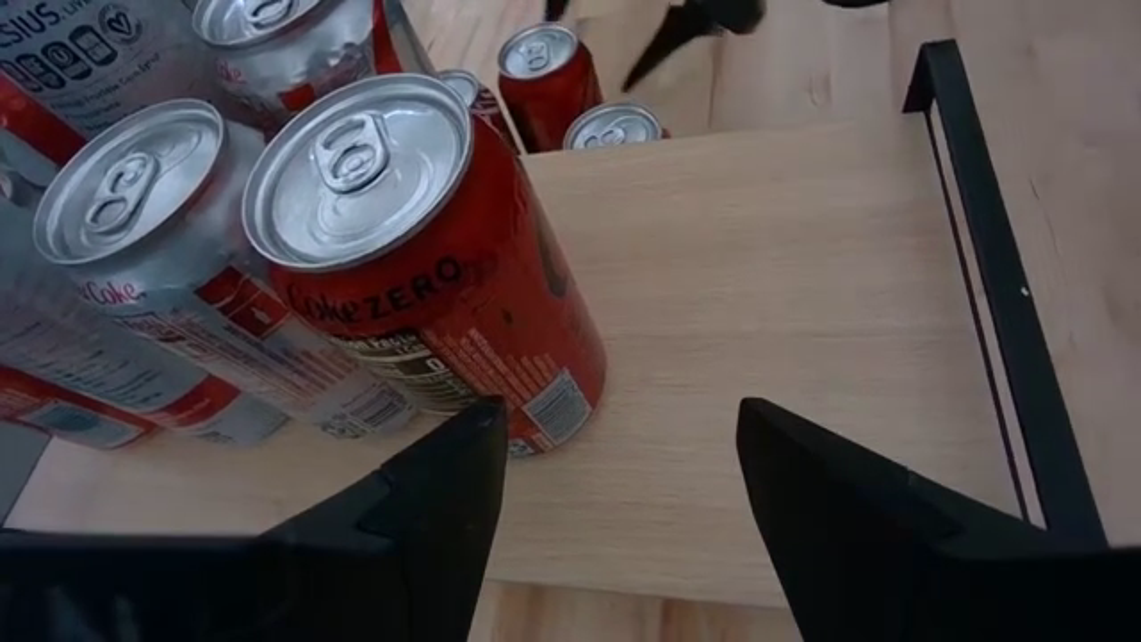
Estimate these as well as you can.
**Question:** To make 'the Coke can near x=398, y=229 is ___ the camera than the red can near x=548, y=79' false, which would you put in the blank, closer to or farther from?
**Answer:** farther from

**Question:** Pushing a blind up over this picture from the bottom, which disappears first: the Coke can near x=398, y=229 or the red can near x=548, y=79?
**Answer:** the Coke can

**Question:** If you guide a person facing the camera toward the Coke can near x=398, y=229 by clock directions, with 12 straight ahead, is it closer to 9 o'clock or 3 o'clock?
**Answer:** 3 o'clock

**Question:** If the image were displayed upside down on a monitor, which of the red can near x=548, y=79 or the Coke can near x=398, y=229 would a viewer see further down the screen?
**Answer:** the red can

